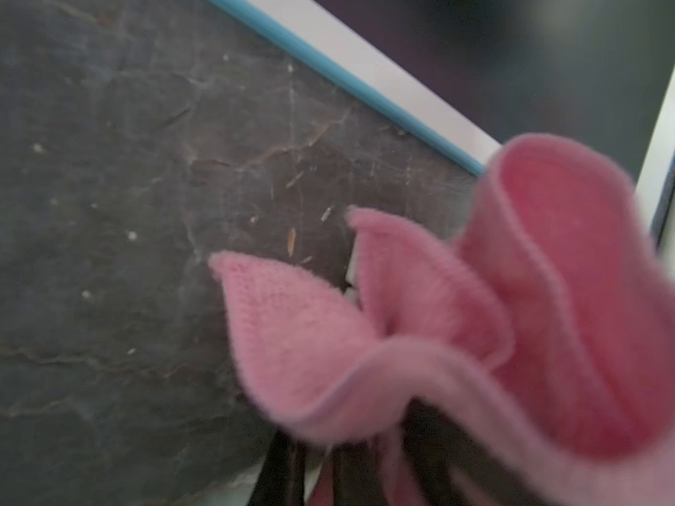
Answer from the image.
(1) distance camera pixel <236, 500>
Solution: about 89 mm
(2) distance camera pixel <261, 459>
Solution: about 90 mm
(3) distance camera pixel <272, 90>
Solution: about 74 mm
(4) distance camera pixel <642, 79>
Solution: about 144 mm
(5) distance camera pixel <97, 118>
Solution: about 59 mm
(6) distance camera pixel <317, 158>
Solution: about 83 mm
